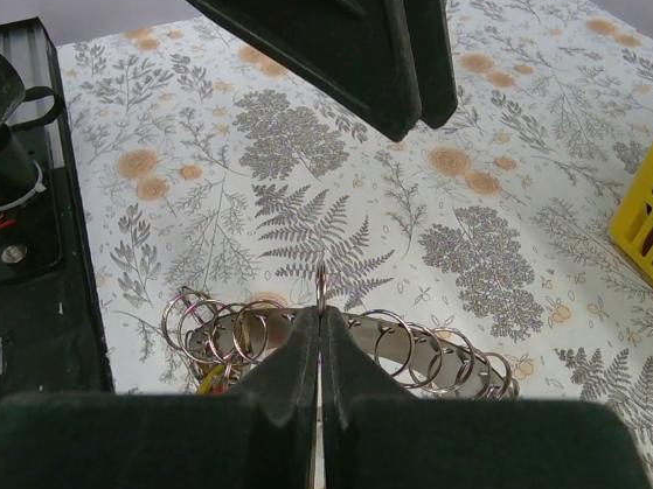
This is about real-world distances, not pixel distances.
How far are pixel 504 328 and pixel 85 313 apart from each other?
0.317 metres

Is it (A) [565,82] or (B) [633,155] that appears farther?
(A) [565,82]

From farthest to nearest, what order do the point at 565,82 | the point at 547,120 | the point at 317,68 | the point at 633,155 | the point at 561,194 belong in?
1. the point at 565,82
2. the point at 547,120
3. the point at 633,155
4. the point at 561,194
5. the point at 317,68

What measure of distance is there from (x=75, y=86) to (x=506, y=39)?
52.7cm

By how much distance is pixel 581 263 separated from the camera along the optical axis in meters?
0.375

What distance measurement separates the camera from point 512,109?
0.501 metres

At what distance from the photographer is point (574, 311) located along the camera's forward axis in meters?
0.348

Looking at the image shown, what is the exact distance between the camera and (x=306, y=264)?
37.4cm

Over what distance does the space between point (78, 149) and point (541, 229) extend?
446 millimetres

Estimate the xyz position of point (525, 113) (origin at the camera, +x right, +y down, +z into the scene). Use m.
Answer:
(0.213, -0.140, 0.495)

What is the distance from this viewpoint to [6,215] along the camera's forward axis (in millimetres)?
393

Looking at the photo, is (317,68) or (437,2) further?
(437,2)

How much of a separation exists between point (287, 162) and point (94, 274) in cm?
19.9

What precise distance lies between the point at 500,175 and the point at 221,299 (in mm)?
282

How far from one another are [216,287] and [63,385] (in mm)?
125

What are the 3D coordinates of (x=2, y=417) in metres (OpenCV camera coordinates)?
(-0.024, 0.013, 0.033)

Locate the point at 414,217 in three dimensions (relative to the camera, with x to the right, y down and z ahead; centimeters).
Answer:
(7.7, -2.3, 40.5)

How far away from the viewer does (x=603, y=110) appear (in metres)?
0.500

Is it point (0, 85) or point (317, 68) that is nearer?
point (317, 68)

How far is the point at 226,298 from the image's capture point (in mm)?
354

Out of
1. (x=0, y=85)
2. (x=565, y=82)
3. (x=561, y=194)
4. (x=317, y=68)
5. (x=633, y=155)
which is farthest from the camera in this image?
(x=565, y=82)

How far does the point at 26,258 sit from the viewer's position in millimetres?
371

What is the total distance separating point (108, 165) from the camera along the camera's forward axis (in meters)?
0.445
